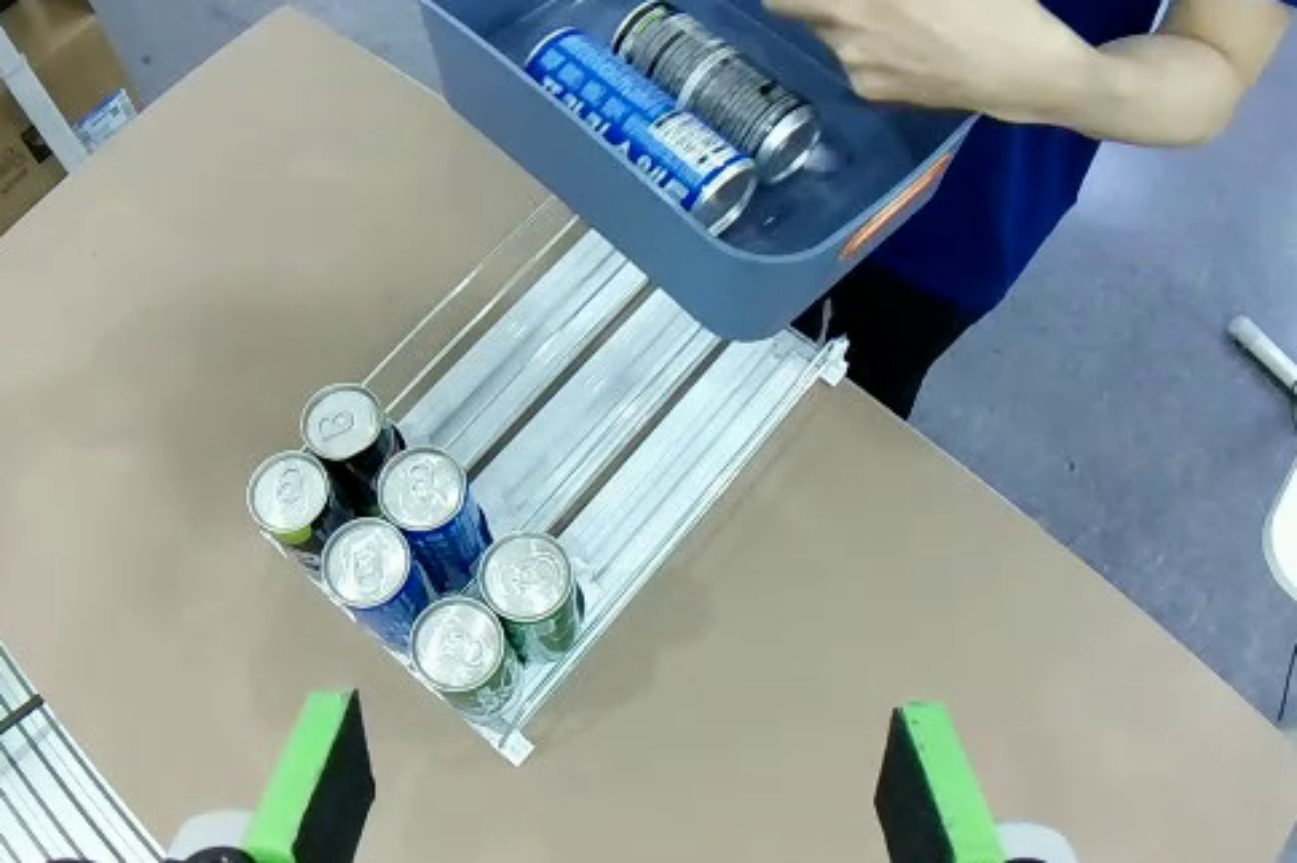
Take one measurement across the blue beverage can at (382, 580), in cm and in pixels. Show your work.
True span ~ 4.8 cm
Opposite edges: (350, 613), (411, 552)
Apparent span = sqrt((411 - 350)**2 + (613 - 552)**2) = 86 px
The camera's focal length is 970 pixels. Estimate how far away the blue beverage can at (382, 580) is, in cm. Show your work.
Distance from the camera = focal length * true span / apparent span = 970 * 4.8 / 86 = 54.1 cm
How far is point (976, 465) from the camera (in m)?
1.67
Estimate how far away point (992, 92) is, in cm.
42.2
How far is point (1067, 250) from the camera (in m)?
1.84
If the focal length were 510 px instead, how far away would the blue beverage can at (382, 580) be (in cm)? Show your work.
Distance from the camera = focal length * true span / apparent span = 510 * 4.8 / 86 = 28.5 cm
